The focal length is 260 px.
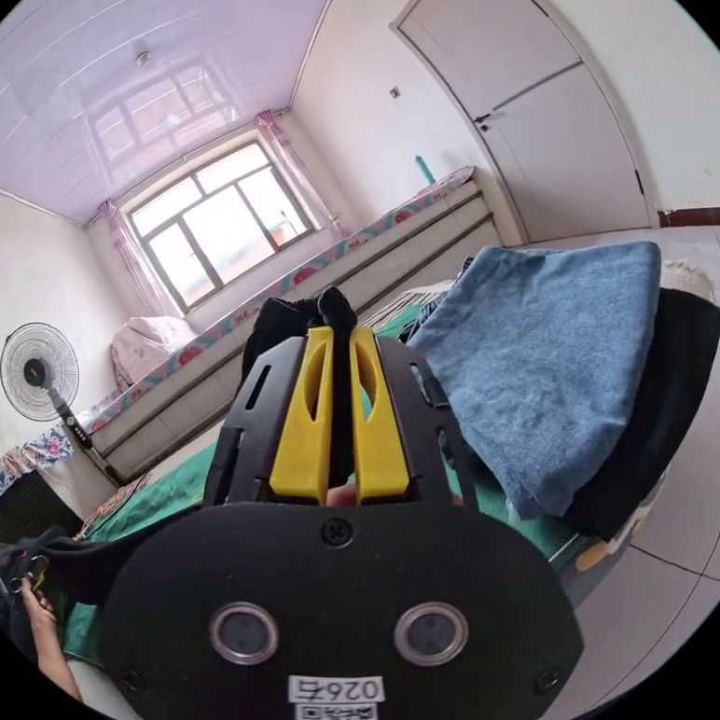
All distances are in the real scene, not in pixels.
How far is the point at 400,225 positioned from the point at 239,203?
281.5 centimetres

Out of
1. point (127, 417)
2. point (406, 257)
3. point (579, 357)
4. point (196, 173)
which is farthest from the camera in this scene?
point (196, 173)

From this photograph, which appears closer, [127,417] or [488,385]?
[488,385]

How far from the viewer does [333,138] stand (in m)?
2.971

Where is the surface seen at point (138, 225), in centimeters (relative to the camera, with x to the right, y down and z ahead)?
(-328.3, -191.5, 269.2)

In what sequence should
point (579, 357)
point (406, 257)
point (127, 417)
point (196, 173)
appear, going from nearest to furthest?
1. point (579, 357)
2. point (127, 417)
3. point (406, 257)
4. point (196, 173)

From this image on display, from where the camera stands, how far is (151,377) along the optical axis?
54.60 inches

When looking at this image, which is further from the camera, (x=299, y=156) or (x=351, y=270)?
(x=299, y=156)

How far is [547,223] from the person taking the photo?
1.863 m

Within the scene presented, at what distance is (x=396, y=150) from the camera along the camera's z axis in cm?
248.2

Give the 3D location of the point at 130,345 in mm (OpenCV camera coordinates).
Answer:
(-2449, -92, 2153)

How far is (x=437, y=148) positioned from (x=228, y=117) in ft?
9.910

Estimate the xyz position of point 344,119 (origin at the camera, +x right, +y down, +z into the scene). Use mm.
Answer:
(-167, -3175, 2581)

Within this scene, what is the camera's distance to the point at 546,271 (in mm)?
397

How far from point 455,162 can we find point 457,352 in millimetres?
2700

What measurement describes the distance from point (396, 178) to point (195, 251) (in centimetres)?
298.3

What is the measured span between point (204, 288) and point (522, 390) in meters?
4.003

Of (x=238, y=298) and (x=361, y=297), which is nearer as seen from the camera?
(x=361, y=297)

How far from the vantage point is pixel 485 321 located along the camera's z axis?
458 millimetres

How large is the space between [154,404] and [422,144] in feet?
11.259

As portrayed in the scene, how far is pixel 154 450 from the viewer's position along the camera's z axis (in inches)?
56.97

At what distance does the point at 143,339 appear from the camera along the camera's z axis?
7.236 ft

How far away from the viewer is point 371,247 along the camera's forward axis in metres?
1.809
